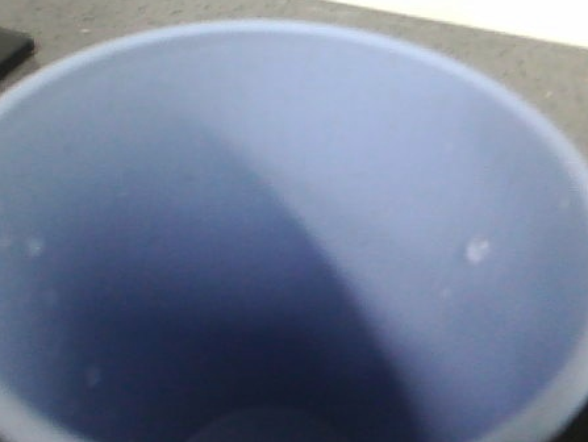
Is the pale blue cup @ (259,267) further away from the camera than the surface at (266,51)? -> Yes.
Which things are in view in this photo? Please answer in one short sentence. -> In view are a blue, round, open container, a grey surface, part of a dark object at the left edge, and a white area at the upper right.
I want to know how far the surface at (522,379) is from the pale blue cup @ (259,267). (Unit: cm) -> About 6.1 cm apart.
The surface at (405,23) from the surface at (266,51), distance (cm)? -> They're about 25.5 cm apart.
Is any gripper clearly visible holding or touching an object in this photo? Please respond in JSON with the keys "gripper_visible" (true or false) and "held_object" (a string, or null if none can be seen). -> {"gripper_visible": false, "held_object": null}
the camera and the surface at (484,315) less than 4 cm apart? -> No.
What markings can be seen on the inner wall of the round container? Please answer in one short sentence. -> The inner wall has a few small, pale spots.
